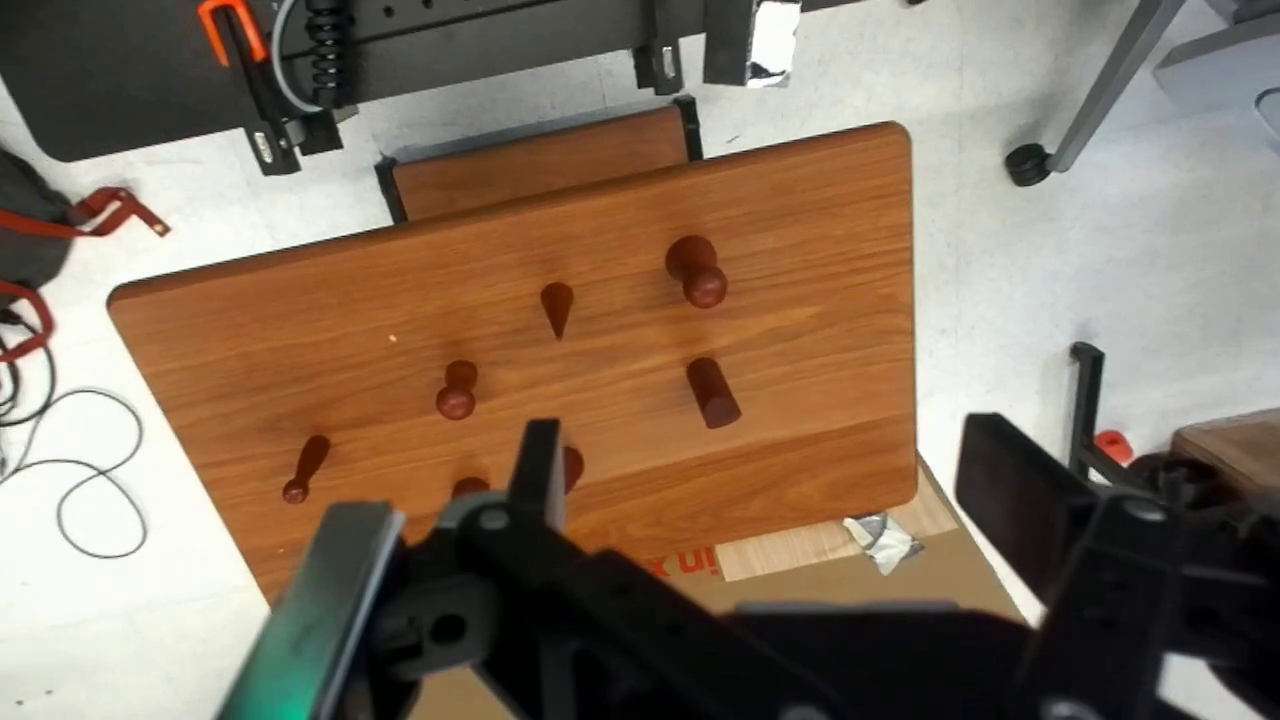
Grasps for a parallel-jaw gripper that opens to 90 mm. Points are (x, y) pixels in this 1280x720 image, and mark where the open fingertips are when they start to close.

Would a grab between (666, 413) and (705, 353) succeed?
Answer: No

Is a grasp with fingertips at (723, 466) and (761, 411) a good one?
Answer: No

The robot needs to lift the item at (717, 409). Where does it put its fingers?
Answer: [[684, 403], [742, 381]]

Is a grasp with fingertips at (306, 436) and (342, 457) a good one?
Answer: No

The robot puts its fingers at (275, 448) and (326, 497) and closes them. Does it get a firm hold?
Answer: Yes

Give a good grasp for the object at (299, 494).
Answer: [[281, 461], [329, 479]]

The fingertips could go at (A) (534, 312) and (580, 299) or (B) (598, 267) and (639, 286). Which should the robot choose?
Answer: A

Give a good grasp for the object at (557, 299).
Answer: [[531, 306], [582, 305]]

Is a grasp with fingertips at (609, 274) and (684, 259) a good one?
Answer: No

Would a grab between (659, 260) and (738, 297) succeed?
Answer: Yes

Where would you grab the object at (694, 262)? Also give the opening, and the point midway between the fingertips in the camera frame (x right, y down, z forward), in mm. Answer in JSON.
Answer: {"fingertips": [[659, 256], [741, 295]], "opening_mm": 68, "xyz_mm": [42, -61, 519]}

